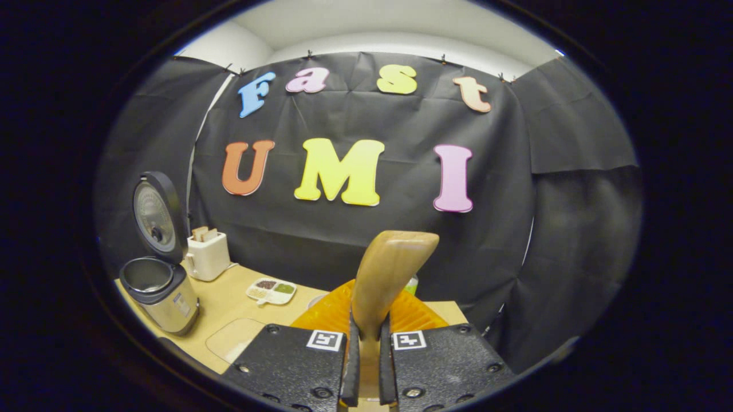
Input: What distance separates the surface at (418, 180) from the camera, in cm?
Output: 67.5 centimetres
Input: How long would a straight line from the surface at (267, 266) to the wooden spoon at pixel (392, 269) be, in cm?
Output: 81.8 centimetres
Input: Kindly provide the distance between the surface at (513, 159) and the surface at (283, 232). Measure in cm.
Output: 109.3 centimetres
